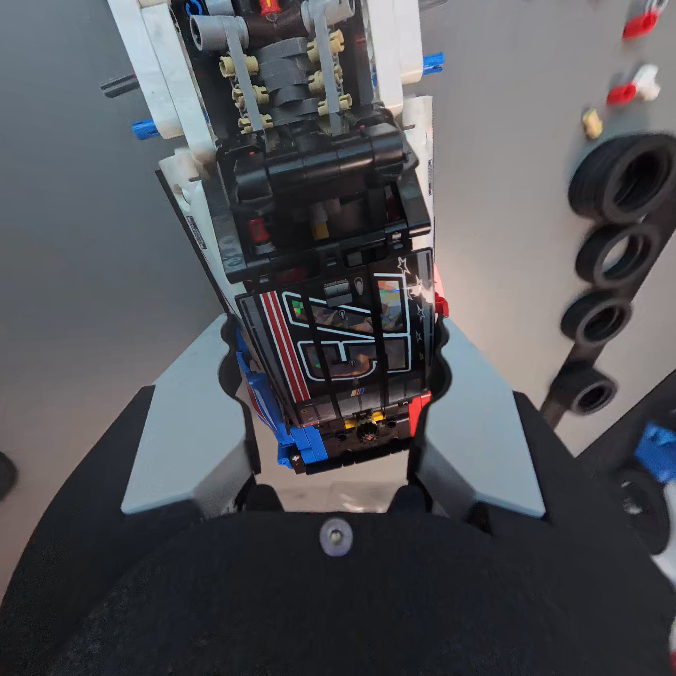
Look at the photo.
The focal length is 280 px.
Depth of point (556, 94) from the viewer? Use cm. Tell me briefly. The camera is 14.0 cm from point (556, 94).
What's the z-distance of point (423, 306) from the camera? Use cm. Tell me briefly. Estimated at 11.0 cm.
Report the depth value at point (421, 351). Use cm. Tell me briefly. The depth is 12.0 cm.
How far away does point (168, 170) sit from the point where this was shot? Use cm. Tell me briefly. I'd estimate 9.7 cm.
